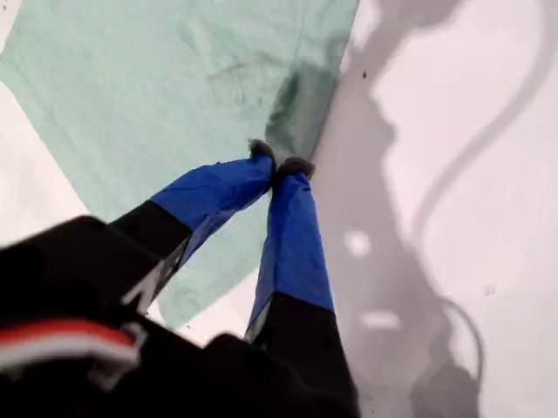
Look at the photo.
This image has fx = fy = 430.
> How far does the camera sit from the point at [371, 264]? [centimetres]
It's about 28.3 cm away.
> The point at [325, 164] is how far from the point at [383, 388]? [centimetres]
Around 15.7 cm.
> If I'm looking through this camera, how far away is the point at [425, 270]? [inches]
The camera is 10.5 in from the point at [425, 270].
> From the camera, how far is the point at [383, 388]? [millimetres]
The point at [383, 388] sits about 291 mm away.
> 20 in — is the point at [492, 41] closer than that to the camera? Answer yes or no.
yes
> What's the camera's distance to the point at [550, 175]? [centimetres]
22.7 cm, roughly.
